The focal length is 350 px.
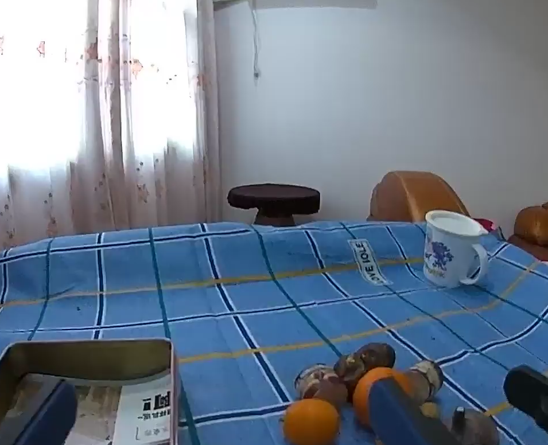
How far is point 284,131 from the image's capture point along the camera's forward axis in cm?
260.8

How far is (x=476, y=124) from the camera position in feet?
7.519

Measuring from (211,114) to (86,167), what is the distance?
1286mm

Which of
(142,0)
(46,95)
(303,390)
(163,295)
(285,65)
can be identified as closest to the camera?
(303,390)

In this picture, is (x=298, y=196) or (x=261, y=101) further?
(x=261, y=101)

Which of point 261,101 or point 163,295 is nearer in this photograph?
point 163,295

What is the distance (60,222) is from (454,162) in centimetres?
254.4

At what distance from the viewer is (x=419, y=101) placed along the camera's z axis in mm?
2351

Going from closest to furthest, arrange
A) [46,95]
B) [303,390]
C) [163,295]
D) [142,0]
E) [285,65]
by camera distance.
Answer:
[303,390], [163,295], [46,95], [142,0], [285,65]

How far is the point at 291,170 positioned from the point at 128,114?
54.90 inches

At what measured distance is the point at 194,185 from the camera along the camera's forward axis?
2275mm

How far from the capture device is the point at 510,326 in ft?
1.232

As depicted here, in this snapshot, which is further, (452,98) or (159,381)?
(452,98)

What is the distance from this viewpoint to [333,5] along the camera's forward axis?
2.298 metres

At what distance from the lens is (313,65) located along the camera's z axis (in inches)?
96.49

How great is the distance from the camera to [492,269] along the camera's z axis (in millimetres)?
496

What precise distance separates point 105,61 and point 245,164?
59.58 inches

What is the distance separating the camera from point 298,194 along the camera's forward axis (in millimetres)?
2264

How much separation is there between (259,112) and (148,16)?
3.831 ft

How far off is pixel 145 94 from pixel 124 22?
1.441ft

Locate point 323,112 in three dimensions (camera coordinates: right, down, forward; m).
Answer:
(0.382, -0.829, 2.525)

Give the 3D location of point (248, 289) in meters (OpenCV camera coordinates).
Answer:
(-0.033, 0.086, 0.446)

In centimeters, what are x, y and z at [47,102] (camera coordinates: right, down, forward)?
(-82.0, -49.5, 107.0)
